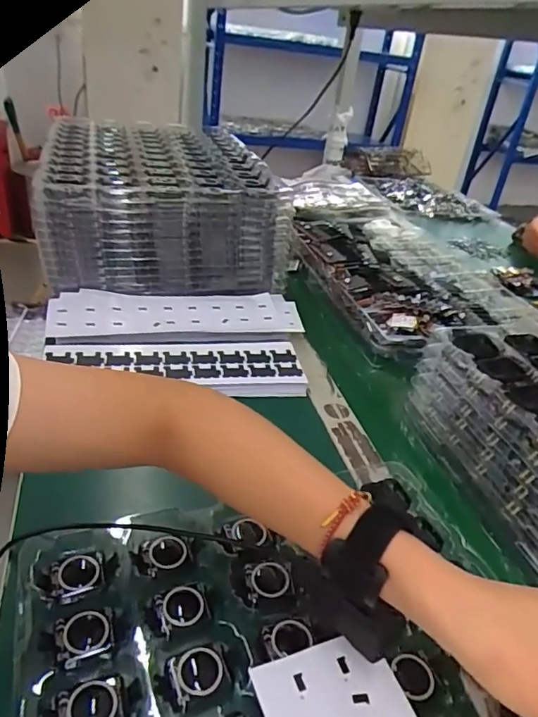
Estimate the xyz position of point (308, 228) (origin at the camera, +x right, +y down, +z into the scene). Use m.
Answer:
(0.076, -0.247, 1.004)

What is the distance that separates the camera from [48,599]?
35.9 cm

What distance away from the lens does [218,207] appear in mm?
721

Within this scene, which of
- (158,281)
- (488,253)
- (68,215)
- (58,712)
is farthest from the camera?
(488,253)

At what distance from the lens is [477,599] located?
265 mm

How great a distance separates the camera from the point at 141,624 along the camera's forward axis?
0.355 meters

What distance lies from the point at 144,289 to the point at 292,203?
661mm

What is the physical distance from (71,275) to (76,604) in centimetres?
46.0

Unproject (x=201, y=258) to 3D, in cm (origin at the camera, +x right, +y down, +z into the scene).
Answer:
(-9.4, -14.0, 73.6)

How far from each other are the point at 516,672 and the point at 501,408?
0.265m

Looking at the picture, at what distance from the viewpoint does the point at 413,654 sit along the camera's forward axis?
35.9 centimetres

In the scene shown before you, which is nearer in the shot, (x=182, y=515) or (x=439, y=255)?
(x=182, y=515)

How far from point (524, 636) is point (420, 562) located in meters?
0.056

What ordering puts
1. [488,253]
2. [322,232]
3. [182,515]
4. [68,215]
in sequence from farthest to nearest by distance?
1. [488,253]
2. [322,232]
3. [68,215]
4. [182,515]

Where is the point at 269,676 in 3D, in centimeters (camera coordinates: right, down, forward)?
(0.0, 19.7, 32.6)

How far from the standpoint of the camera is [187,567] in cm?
39.8

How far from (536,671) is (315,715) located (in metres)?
0.138

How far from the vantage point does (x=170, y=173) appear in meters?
0.777

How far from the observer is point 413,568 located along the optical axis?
280 millimetres

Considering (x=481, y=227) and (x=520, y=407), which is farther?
(x=481, y=227)

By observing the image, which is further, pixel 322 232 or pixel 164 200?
pixel 322 232

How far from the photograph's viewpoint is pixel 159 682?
32.7 cm

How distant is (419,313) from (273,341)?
8.75 inches
